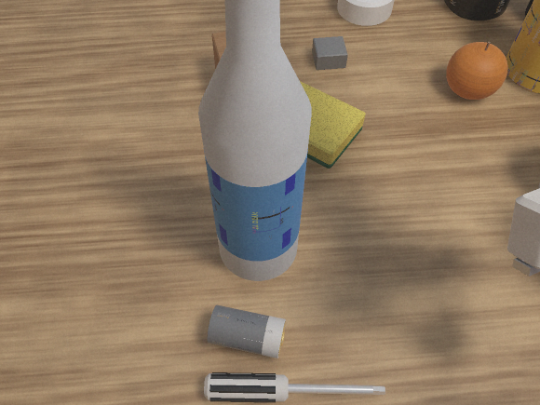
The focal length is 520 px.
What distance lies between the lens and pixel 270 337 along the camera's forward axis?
1.382 feet

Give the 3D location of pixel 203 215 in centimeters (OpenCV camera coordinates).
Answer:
(-6.7, 1.3, 52.4)

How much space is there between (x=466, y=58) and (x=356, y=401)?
1.256 ft

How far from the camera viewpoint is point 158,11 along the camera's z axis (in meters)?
0.707

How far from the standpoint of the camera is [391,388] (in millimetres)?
430

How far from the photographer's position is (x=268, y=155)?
0.333 meters

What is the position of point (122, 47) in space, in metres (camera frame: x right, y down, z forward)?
(-0.189, -0.198, 0.667)

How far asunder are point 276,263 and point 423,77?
322 mm

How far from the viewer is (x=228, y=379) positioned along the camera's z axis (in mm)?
412

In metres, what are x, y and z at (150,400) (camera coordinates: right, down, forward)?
(-0.099, 0.164, 0.423)

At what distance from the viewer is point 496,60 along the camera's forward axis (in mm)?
572

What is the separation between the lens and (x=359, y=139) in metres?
0.582

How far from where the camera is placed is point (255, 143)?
326mm

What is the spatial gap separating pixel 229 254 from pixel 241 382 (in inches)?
4.32

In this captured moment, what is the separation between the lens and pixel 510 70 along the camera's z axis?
2.052ft
